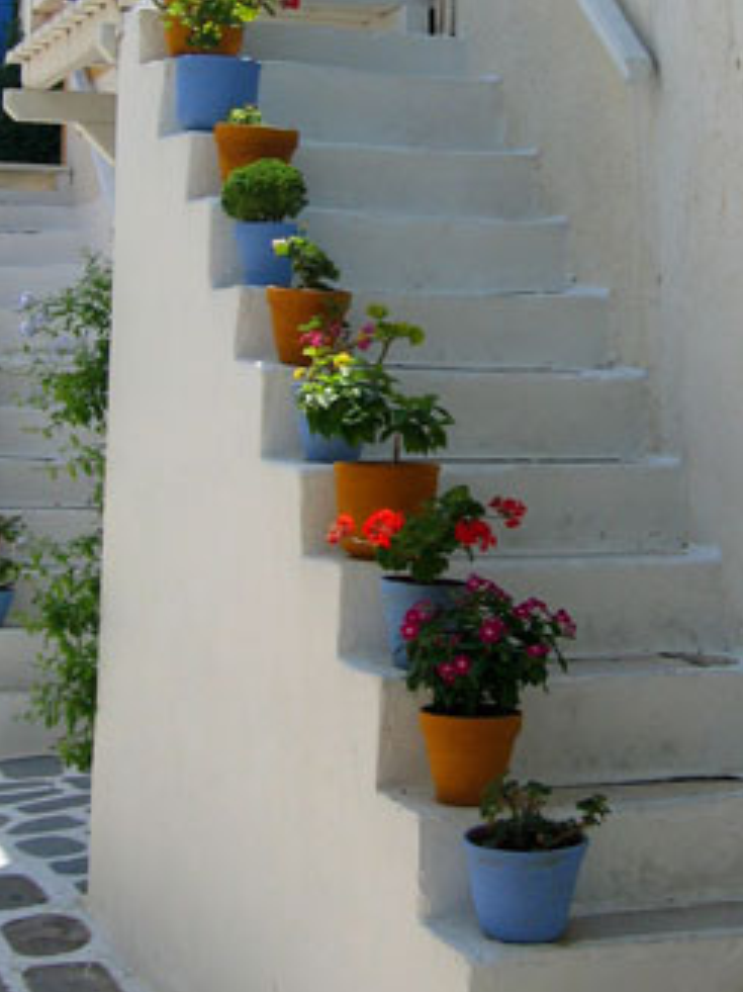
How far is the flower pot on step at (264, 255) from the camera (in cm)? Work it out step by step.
Opposite edges: (265, 223), (264, 288)
Physical size ≈ 17.1 cm
Size in pixels = √((265 − 264)² + (288 − 223)²) = 65 px
Focal length ≈ 1900 px
Depth = focal length × physical size ÷ size in pixels = 1900 × 17.1 ÷ 65 = 499.8 cm
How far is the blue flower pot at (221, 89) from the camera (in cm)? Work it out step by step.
Opposite edges: (173, 93), (258, 93)
Physical size ≈ 24.9 cm
Size in pixels = 258 − 173 = 85 px
Depth = focal length × physical size ÷ size in pixels = 1900 × 24.9 ÷ 85 = 556.6 cm
